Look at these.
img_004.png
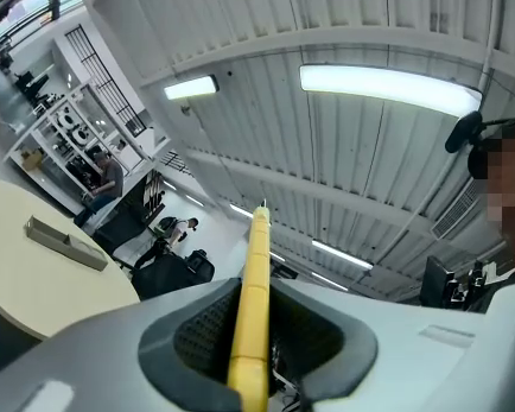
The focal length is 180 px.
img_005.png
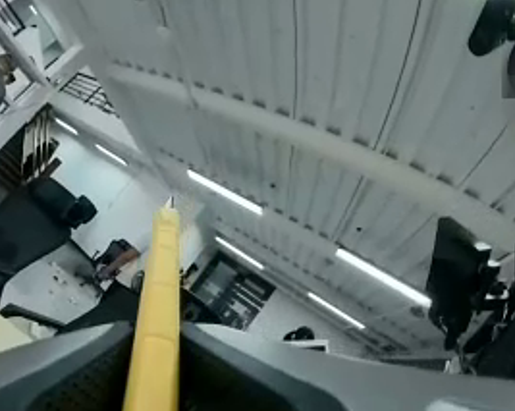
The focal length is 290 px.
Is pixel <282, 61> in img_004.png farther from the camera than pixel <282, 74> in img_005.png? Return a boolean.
False
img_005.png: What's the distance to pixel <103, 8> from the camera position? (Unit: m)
2.50
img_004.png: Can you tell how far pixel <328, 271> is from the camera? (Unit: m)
5.56
